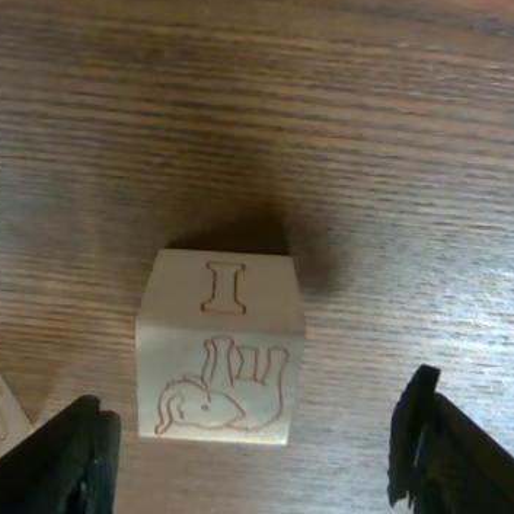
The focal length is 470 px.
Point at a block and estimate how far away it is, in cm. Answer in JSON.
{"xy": [220, 318], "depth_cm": 9.1}
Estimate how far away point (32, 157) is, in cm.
10.2
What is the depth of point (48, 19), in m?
0.090
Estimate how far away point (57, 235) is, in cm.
11.0
